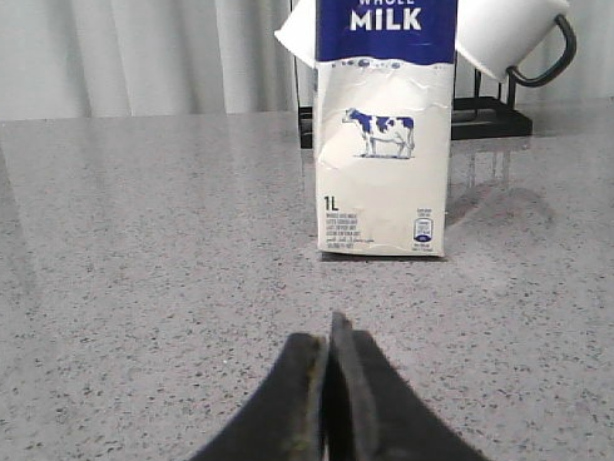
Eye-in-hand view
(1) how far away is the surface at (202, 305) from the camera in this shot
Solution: 12.7 in
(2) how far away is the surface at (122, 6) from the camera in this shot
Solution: 28.3 in
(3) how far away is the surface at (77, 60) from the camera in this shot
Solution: 29.8 in
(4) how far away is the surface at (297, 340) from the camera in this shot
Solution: 4.5 in
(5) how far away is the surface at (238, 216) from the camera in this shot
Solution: 17.2 in
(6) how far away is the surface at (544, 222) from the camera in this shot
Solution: 15.5 in
